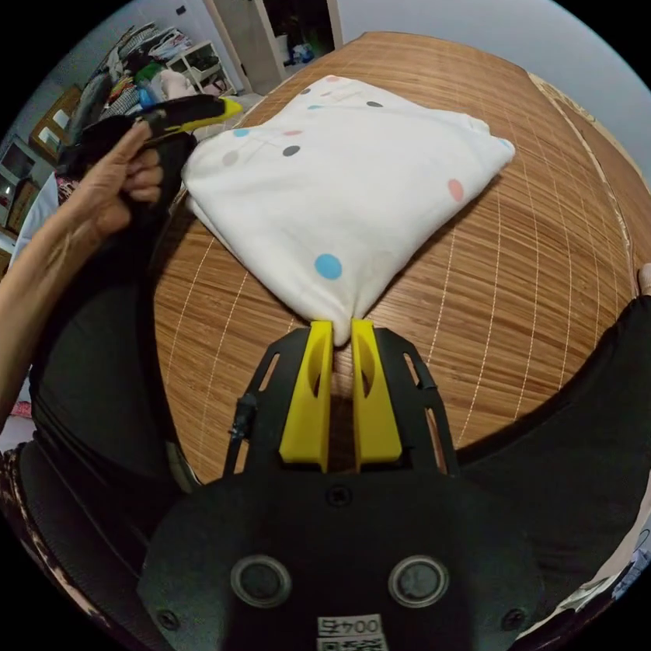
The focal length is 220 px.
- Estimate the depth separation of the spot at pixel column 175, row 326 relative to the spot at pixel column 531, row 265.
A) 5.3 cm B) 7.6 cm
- B
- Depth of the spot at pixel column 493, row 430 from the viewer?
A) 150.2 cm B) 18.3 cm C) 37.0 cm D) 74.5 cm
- B
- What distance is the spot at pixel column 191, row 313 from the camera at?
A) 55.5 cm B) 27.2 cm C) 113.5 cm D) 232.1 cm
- B
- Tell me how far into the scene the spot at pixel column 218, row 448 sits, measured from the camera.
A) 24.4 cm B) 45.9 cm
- A
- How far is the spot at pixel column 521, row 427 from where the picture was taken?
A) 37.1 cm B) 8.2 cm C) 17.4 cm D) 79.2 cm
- C
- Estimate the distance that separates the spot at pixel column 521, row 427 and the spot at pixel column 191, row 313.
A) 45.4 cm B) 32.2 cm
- A
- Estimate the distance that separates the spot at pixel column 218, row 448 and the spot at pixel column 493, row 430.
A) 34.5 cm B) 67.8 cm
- A
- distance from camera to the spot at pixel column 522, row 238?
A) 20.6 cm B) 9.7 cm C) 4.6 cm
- A
